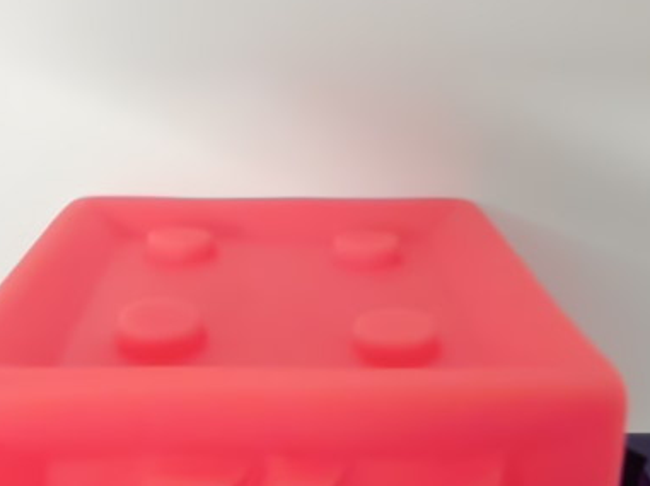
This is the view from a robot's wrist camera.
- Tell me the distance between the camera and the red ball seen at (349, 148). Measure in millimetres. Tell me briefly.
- I can't find the red ball in this picture.
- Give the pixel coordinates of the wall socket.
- I can't tell, because I don't see any wall socket.
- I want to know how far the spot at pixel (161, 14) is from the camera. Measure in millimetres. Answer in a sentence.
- The estimated depth of the spot at pixel (161, 14) from the camera is 105 millimeters.
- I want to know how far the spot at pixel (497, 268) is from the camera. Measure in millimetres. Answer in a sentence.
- The z-distance from the camera to the spot at pixel (497, 268) is 93 millimeters.
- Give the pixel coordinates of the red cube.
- (265, 324)
